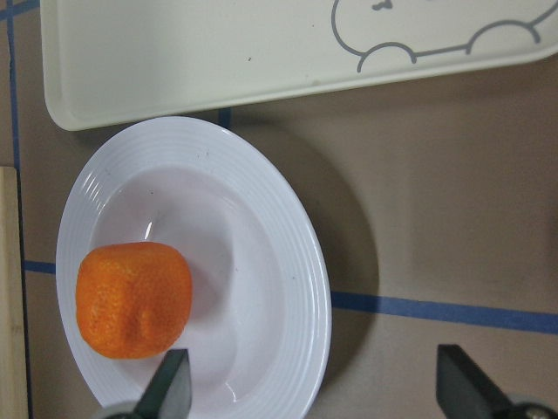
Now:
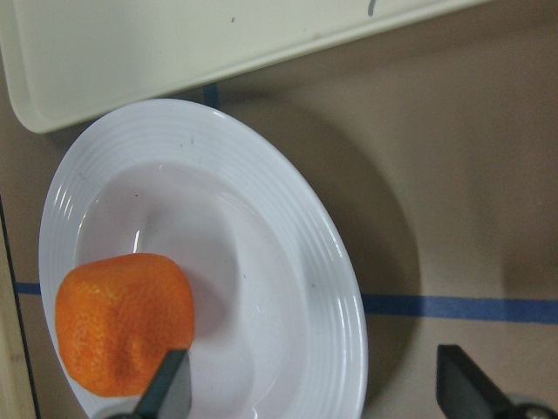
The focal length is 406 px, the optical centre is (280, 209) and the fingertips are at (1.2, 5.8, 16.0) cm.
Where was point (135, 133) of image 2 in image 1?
[159, 142]
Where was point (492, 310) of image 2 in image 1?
[431, 311]
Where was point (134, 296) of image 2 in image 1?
[148, 274]
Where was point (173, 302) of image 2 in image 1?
[178, 284]
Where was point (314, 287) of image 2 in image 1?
[294, 279]
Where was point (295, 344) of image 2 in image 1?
[274, 327]
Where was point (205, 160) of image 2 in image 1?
[216, 170]
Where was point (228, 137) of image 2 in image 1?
[237, 154]
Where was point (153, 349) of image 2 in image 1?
[158, 320]
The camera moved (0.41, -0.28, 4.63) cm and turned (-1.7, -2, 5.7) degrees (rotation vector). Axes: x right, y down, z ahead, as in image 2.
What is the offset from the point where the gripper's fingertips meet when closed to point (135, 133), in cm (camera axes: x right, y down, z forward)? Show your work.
In image 1: (159, 142)
Lens distortion: small
Without the rotation = (159, 142) rotated by (1.7, 2, -5.7) degrees = (167, 142)
Parallax in x = 167 - 135 = 32 px
Pixels from centre = 167 - 280 = -113 px
Depth = (focal length × move right - pixels from centre × move ahead) / parallax = (406 × 0.41 - (-113) × 4.63) / 32 = (166.46 - (-523.19)) / 32 = 689.65 / 32 = 21.6 cm
Right of the camera = (x - centre x) × depth / focal length = (135 - 280) × 21.6 / 406 = -7.7 cm
Down from the camera = (y - centre y) × depth / focal length = (133 - 209) × 21.6 / 406 = -4.0 cm
From the fingertips = (right, down, depth) - fingertips = (-7.7, -4.0, 21.6) - (1.2, 5.8, 16.0) = (-8.9, -9.8, 5.6) cm
Between the fingers? no
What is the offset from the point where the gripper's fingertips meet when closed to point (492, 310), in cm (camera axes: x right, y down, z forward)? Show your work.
In image 1: (431, 311)
Lens distortion: small
Without the rotation = (431, 311) rotated by (1.7, 2, -5.7) degrees = (455, 283)
Parallax in x = 455 - 492 = -37 px
Pixels from centre = 455 - 280 = 175 px
Depth = (focal length × move right - pixels from centre × move ahead) / parallax = (406 × 0.41 - 175 × 4.63) / (-37) = (166.46 - 810.25) / (-37) = -643.79 / (-37) = 17.4 cm
Right of the camera = (x - centre x) × depth / focal length = (492 - 280) × 17.4 / 406 = 9.1 cm
Down from the camera = (y - centre y) × depth / focal length = (310 - 209) × 17.4 / 406 = 4.3 cm
From the fingertips = (right, down, depth) - fingertips = (9.1, 4.3, 17.4) - (1.2, 5.8, 16.0) = (7.9, -1.5, 1.4) cm
Between the fingers? no
